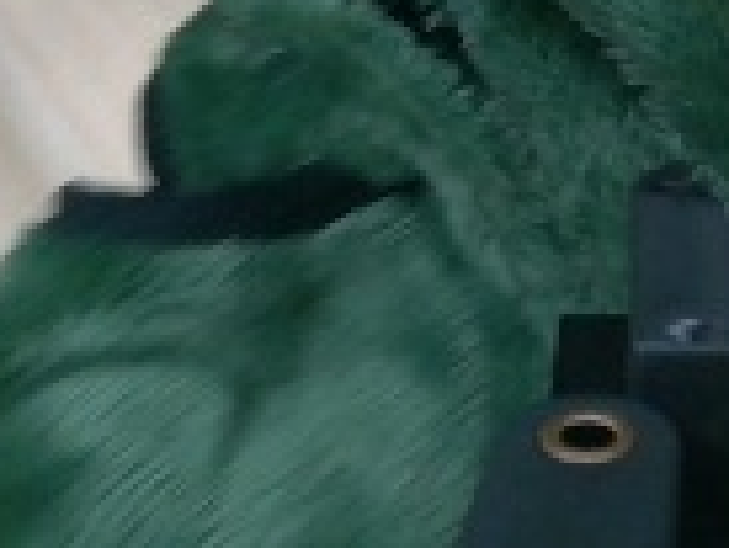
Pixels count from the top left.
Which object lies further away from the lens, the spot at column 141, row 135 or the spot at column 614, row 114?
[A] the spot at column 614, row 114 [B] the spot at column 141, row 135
B
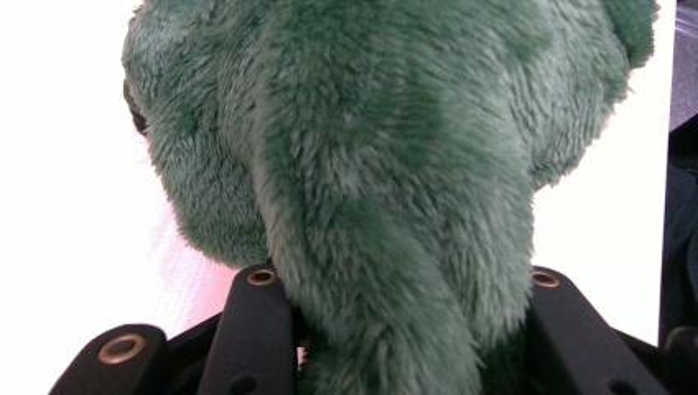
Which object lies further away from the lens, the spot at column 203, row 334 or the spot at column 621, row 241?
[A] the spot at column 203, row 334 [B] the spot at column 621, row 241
B
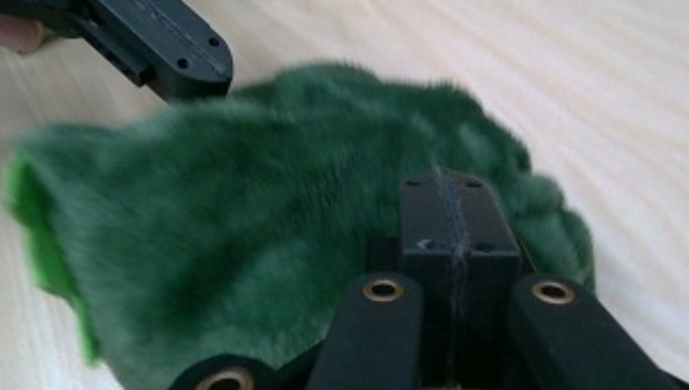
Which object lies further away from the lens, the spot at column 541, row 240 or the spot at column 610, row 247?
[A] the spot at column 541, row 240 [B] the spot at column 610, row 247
B
